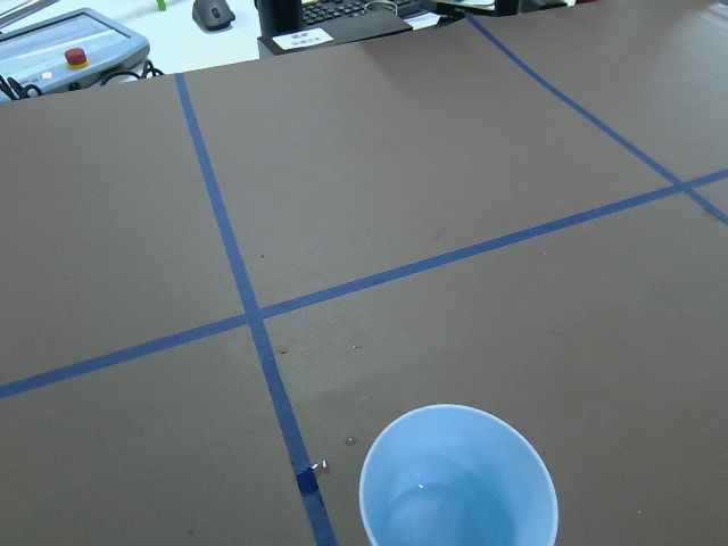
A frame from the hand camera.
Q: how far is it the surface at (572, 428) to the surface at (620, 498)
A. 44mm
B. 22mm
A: A.
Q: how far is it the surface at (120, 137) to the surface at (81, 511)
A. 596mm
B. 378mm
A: B.
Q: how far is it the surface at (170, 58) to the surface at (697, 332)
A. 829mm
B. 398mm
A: A.
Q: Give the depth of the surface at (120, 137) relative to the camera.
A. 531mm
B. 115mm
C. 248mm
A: A.
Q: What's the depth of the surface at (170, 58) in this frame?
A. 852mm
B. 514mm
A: A.
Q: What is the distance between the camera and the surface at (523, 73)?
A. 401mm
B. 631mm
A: B.
